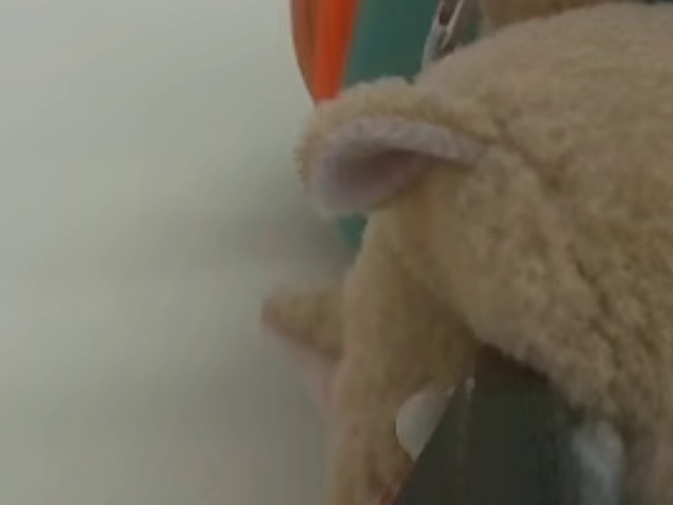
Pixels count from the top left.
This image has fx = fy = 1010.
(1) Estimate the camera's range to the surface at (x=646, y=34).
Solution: 8.9 cm
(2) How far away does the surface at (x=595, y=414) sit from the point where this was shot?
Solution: 7.1 cm
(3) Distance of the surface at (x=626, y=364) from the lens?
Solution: 7.1 cm
